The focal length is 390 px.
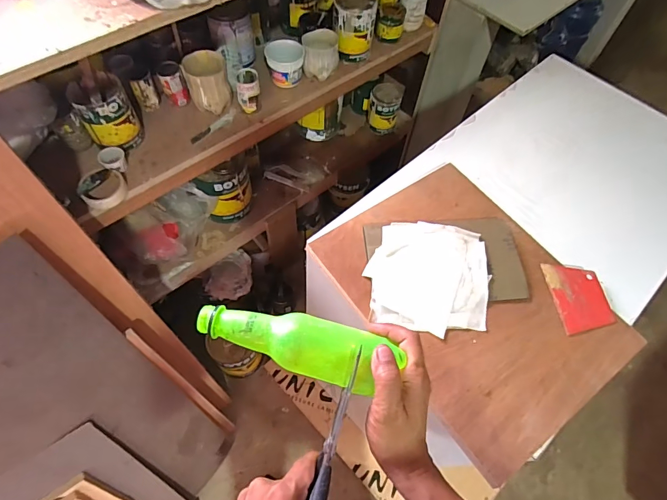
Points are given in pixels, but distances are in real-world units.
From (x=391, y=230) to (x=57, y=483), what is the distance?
865 millimetres

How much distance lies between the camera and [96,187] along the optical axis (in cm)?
78.4

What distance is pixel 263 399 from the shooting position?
1295mm

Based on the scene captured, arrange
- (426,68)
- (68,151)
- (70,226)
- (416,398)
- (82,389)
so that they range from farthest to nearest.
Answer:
1. (426,68)
2. (68,151)
3. (82,389)
4. (70,226)
5. (416,398)

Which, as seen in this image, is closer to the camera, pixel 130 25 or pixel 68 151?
pixel 130 25

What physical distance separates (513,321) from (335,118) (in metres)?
1.033

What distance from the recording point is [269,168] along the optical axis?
1.355 meters

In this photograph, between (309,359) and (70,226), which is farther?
(70,226)

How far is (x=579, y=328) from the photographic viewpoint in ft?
1.843

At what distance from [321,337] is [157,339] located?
2.427ft

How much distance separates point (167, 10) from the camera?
1.967 ft

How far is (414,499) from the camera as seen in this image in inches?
12.86

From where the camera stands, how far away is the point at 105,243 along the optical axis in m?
1.029

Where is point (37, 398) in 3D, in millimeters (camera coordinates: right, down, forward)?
(-540, 271, 701)

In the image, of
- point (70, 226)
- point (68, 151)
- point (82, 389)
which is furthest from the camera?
point (68, 151)

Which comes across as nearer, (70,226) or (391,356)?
(391,356)

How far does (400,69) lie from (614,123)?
738 mm

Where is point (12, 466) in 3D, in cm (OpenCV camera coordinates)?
(-61.3, 41.4, 72.9)

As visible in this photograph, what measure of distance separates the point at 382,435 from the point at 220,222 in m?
0.980

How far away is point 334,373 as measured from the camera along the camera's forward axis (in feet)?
1.181

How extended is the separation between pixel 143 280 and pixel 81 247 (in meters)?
0.413

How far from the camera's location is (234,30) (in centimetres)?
93.8

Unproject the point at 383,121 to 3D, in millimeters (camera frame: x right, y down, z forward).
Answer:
(176, -452, 1415)
